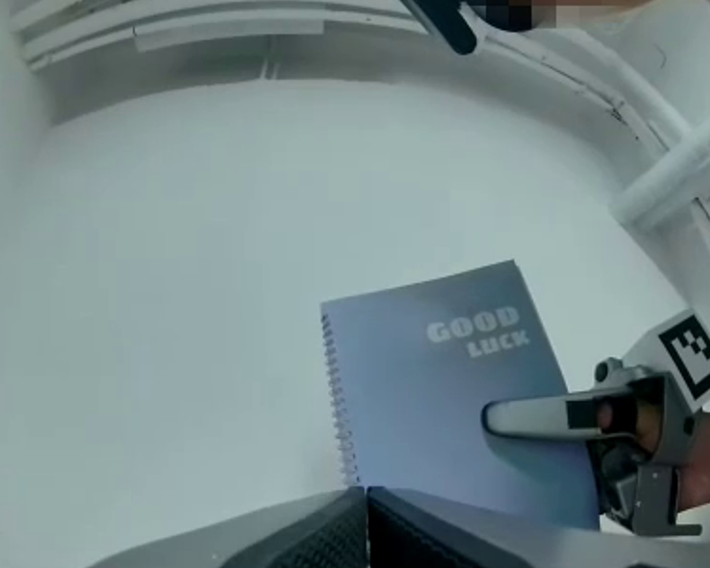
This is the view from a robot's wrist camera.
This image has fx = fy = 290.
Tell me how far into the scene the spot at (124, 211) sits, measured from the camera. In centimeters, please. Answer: I'd say 76.1 centimeters.
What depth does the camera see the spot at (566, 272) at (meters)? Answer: 0.905 meters.
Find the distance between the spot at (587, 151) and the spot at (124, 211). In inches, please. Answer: ~90.0 inches
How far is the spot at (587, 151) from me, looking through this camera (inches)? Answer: Approximately 57.1 inches.
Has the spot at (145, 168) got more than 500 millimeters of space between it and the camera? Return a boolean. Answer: true
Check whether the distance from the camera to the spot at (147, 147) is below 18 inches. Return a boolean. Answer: false
